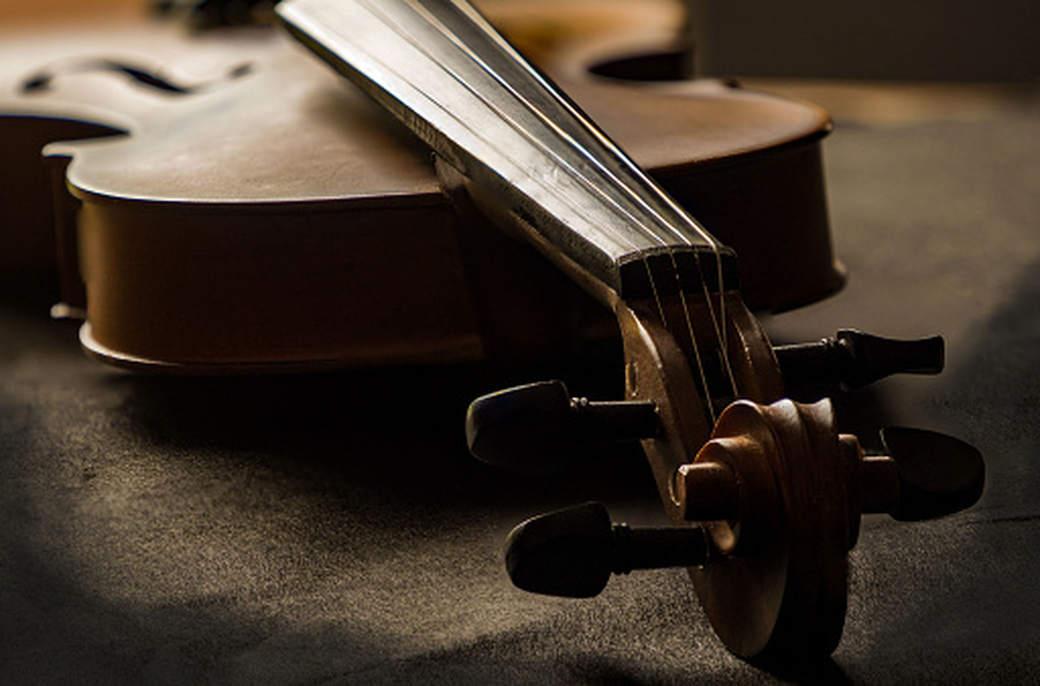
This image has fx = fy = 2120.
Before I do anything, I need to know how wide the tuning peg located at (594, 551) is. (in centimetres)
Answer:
2.0
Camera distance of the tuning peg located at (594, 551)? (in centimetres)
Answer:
47.8
